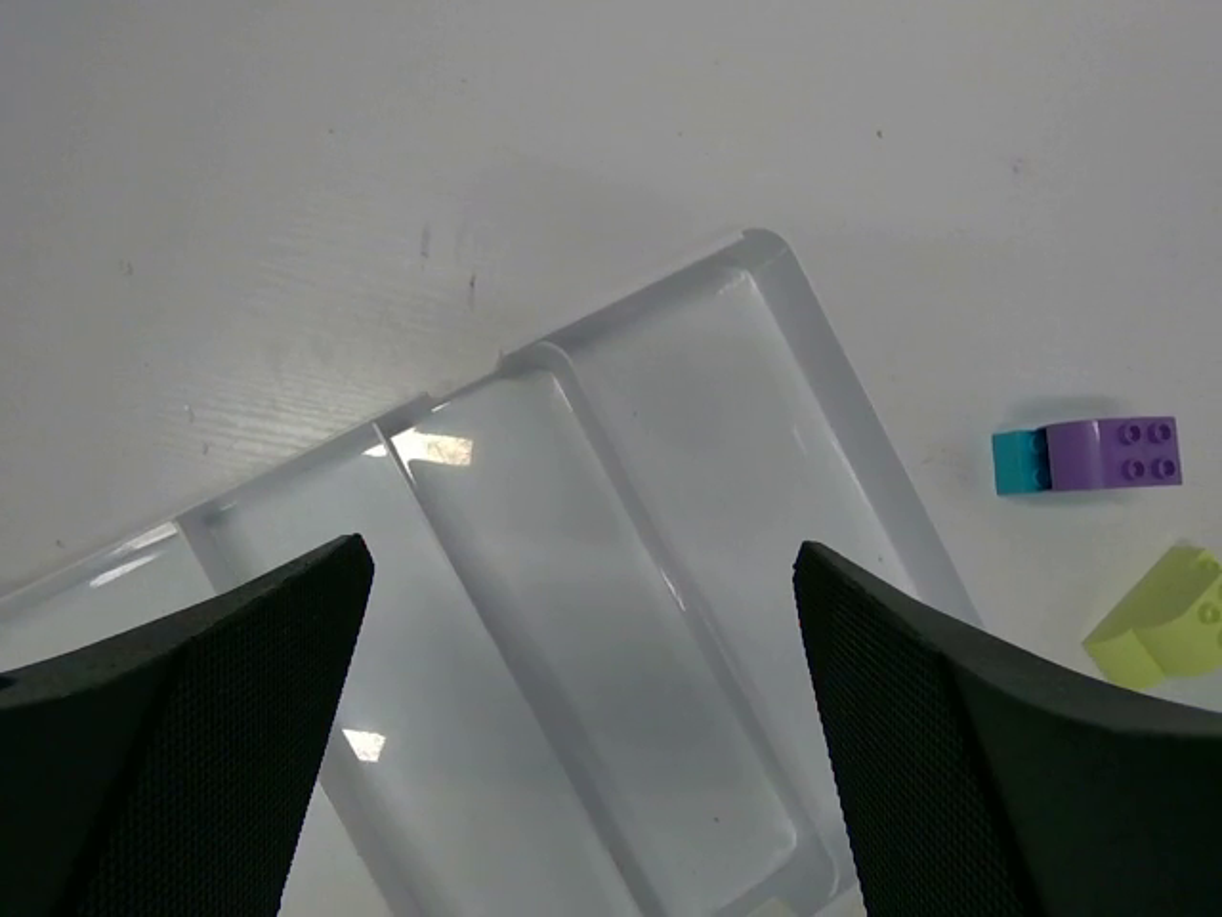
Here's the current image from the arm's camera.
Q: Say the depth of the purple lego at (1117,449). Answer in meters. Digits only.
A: 0.328
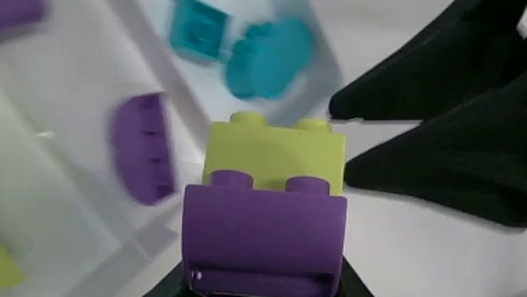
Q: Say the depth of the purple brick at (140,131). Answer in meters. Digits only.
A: 0.303
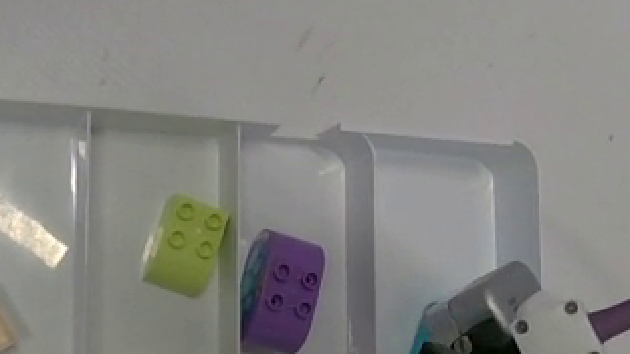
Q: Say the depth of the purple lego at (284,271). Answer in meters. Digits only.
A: 0.409
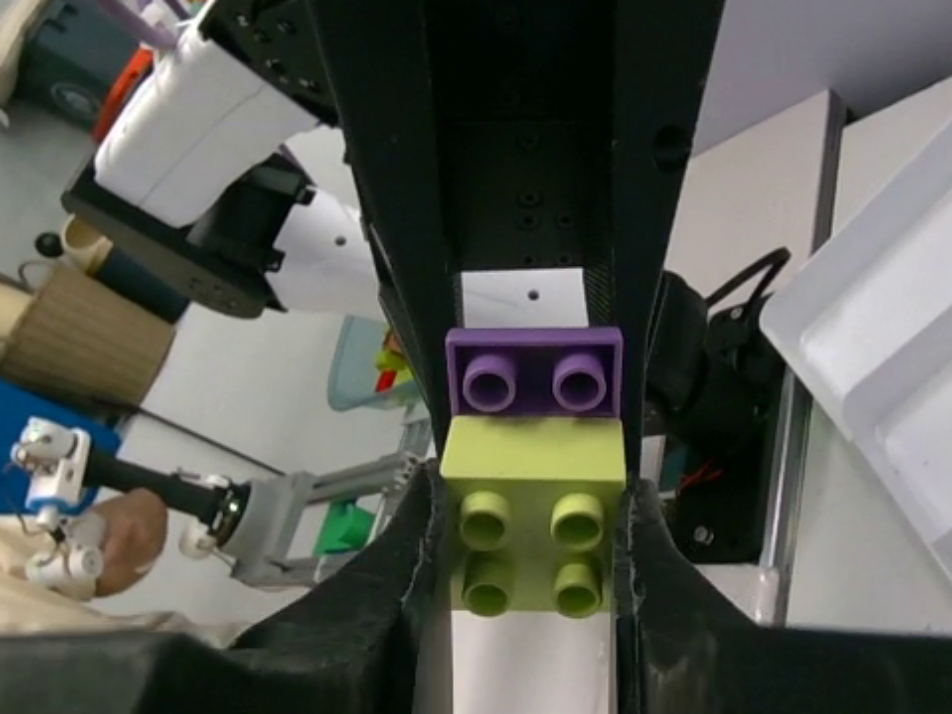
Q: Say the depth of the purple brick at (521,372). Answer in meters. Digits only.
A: 0.143
